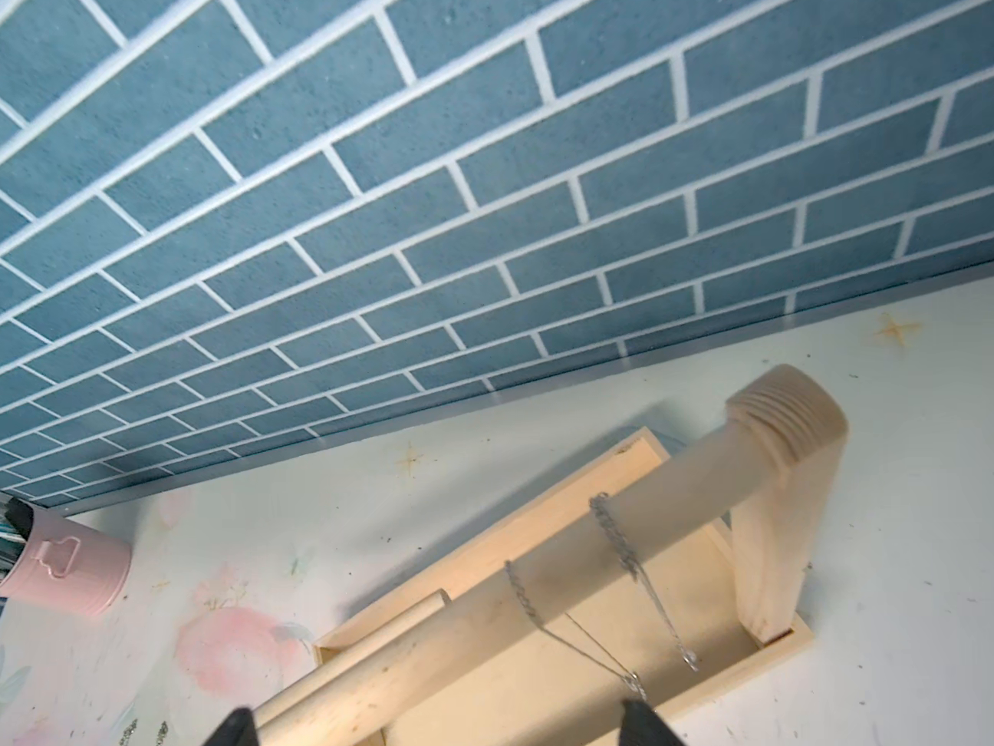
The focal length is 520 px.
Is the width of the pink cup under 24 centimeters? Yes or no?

yes

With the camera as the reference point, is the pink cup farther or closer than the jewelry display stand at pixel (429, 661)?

farther

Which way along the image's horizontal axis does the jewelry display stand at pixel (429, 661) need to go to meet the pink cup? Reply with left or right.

left

